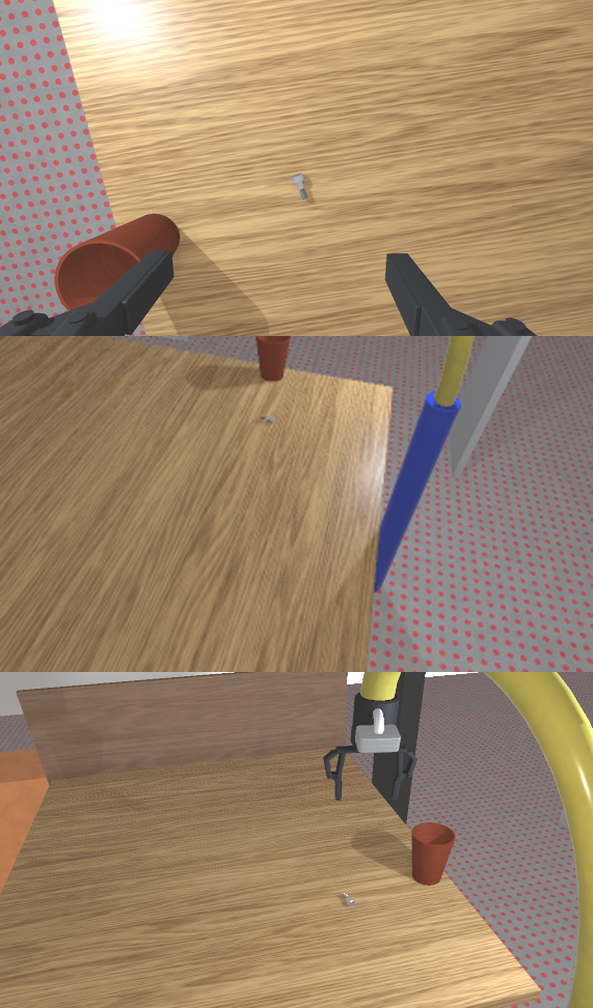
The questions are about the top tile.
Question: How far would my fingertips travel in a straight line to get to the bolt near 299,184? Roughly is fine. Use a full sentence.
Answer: The gap between the jaw tips and the bolt near 299,184 is about 25 cm.

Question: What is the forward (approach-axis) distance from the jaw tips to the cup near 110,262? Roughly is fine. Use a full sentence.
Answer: Along the tool axis, the cup near 110,262 sits beyond the tool tip by 20 cm.

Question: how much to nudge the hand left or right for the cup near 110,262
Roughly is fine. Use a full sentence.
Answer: Lining my fingers up with the cup near 110,262 takes a sideways move of 21 cm left.

